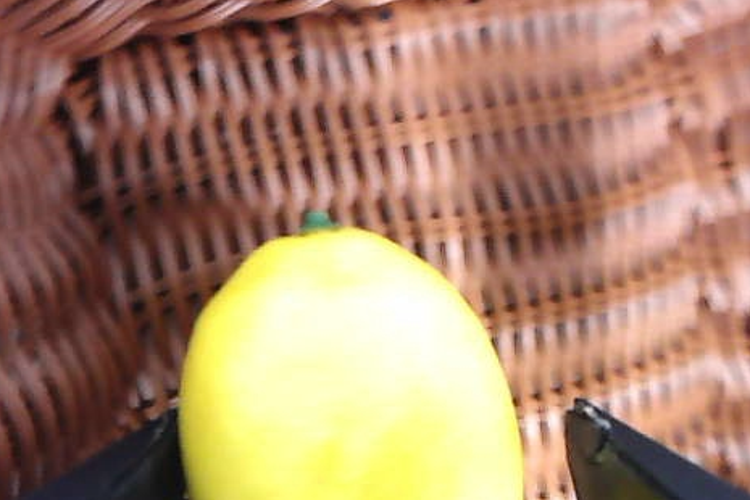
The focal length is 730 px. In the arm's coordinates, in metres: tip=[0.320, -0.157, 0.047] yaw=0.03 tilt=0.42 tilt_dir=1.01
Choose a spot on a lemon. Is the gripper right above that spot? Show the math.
Lemon: at (354, 447)
Spot straight below the gripper: (381, 426)
Gap right in the picture ≈ -0.010 m
Gap up in the picture ≈ 0.002 m
Picture right, in the arm's axes = (cos(yaw), sin(yaw)) = (cos(0.03), sin(0.03)) = (1.000, 0.030)
Picture up, in the arm's axes = (-sin(yaw), cos(yaw)) = (-0.030, 1.000)
Move = gap right × picture right + gap up × picture up = -0.010 × (1.000, 0.030) + 0.002 × (-0.030, 1.000) = (-0.010, 0.002) m
Goal = tip + move = (0.320, -0.157) + (-0.010, 0.002) = (0.310, -0.155) m
Length of the move = √((-0.010)² + 0.002²) = 0.010 m
Lined up (within 0.02 m)? 0.010 < 0.02, so yes
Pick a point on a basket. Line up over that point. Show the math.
Basket: at (387, 84)
Spot straight below the gripper: (381, 426)
Gap right in the picture ≈ 0.009 m
Gap up in the picture ≈ 0.070 m
Picture right, in the arm's axes = (cos(yaw), sin(yaw)) = (cos(0.03), sin(0.03)) = (1.000, 0.030)
Picture up, in the arm's axes = (-sin(yaw), cos(yaw)) = (-0.030, 1.000)
Move = gap right × picture right + gap up × picture up = 0.009 × (1.000, 0.030) + 0.070 × (-0.030, 1.000) = (0.007, 0.070) m
Goal = tip + move = (0.320, -0.157) + (0.007, 0.070) = (0.327, -0.087) m
Length of the move = √(0.007² + 0.070²) = 0.070 m
Lined up before the move (within 0.02 m)? 0.070 ≥ 0.02, so no
